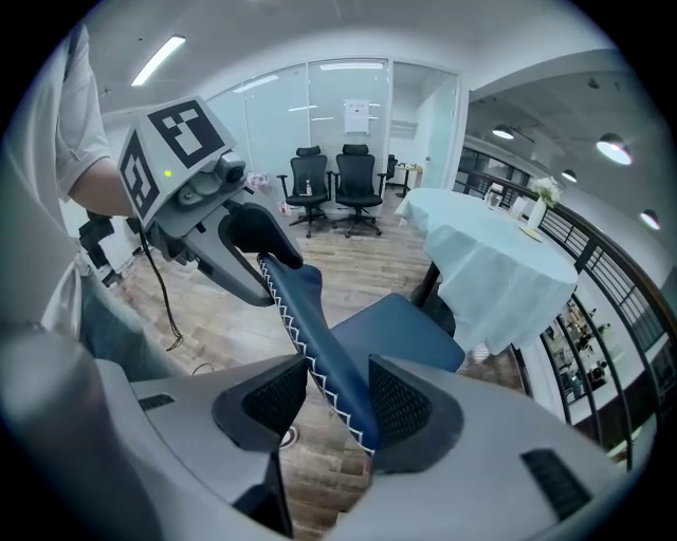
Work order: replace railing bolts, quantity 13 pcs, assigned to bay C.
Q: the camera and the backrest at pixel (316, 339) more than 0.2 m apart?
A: nope
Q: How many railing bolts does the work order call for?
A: 13 pcs
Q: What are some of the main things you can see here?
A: There are grey grippers, a dark blue item with white zigzag stitching, two black office chairs, a cloth-covered table, a vase of flowers, a railing and part of a person.
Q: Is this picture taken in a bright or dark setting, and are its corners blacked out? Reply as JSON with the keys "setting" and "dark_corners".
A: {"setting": "bright", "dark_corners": true}
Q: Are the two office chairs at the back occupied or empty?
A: Empty of people
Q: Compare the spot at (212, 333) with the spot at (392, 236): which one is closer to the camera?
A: The spot at (212, 333), I think.
